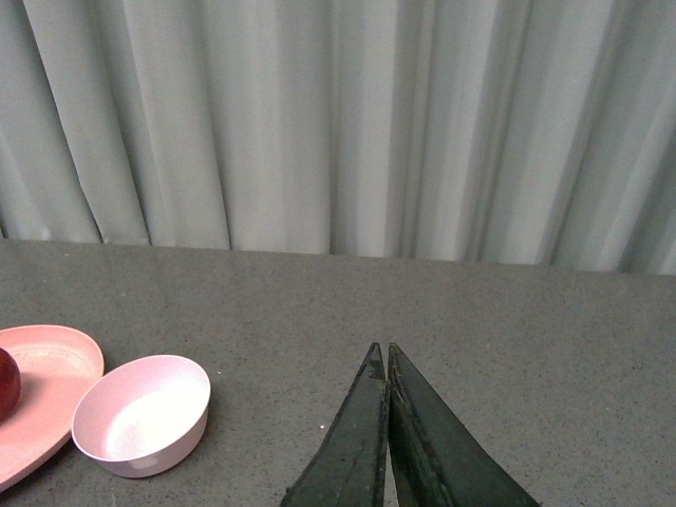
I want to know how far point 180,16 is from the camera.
54 cm
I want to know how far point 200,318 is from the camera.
57 cm
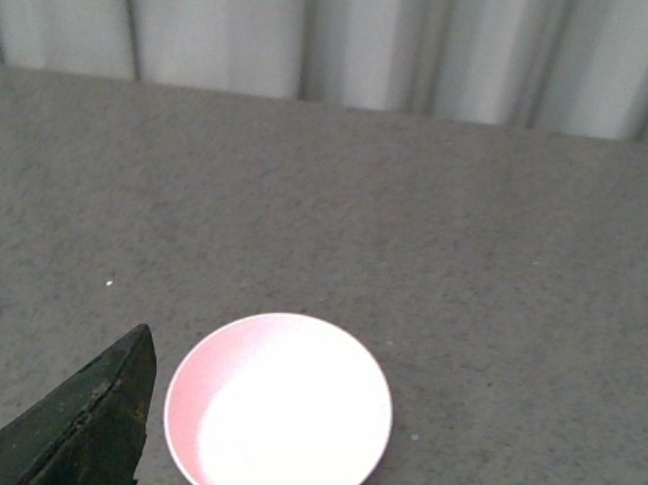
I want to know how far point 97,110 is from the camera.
62 cm
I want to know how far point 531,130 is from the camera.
66 cm
